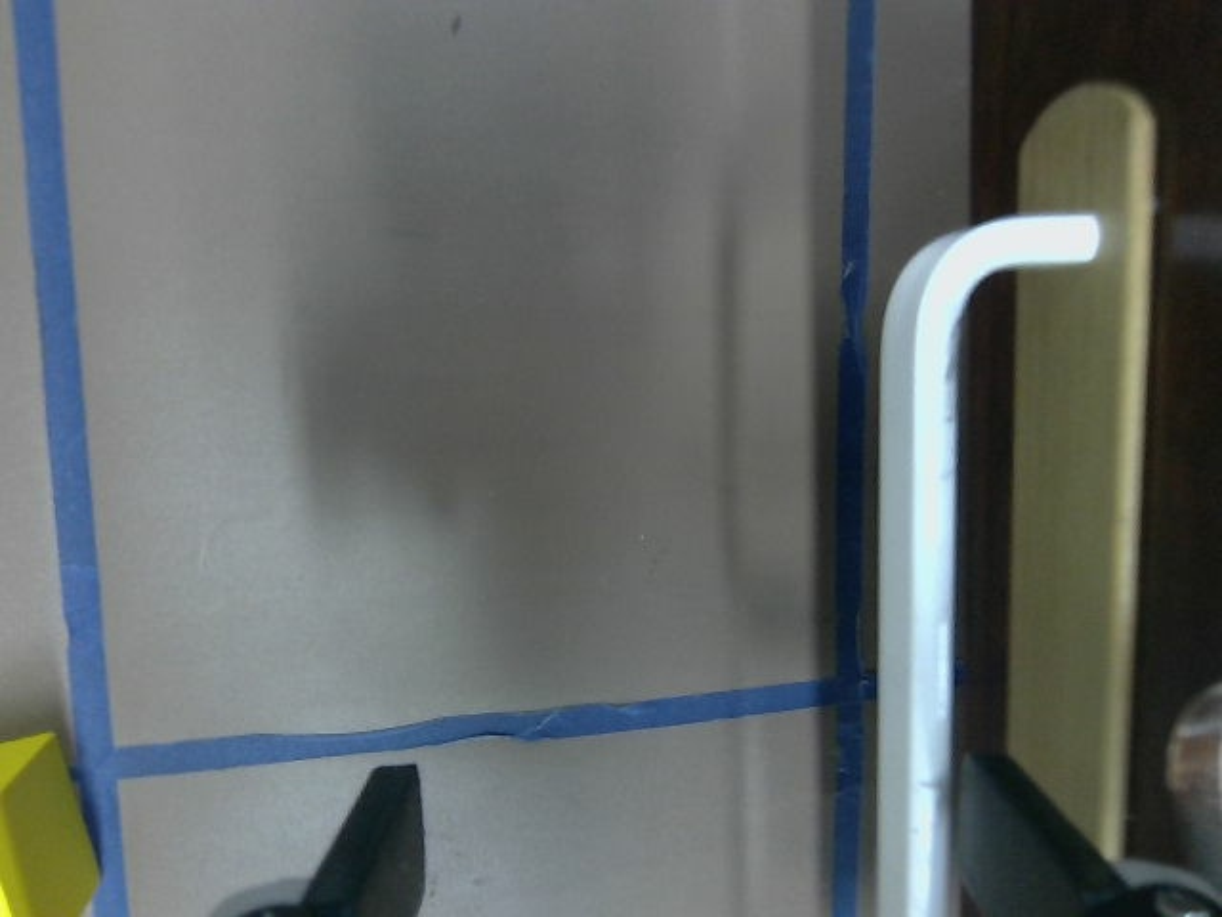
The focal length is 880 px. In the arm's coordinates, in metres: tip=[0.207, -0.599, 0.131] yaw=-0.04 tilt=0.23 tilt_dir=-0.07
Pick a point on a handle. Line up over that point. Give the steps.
Handle: at (917, 575)
Where the gripper would land: (564, 594)
Error right in the picture ≈ 0.061 m
Error up in the picture ≈ 0.028 m
Picture right, in the arm's axes = (cos(yaw), sin(yaw)) = (cos(-0.04), sin(-0.04)) = (0.999, -0.040)
Picture up, in the arm's axes = (-sin(yaw), cos(yaw)) = (0.040, 0.999)
Move = error right × picture right + error up × picture up = 0.061 × (0.999, -0.040) + 0.028 × (0.040, 0.999) = (0.062, 0.026) m
New position = tip + move = (0.207, -0.599) + (0.062, 0.026) = (0.269, -0.573) m
Distance to move = √(0.062² + 0.026²) = 0.067 m
Lined up already (within 0.02 m)? 0.067 ≥ 0.02, so no
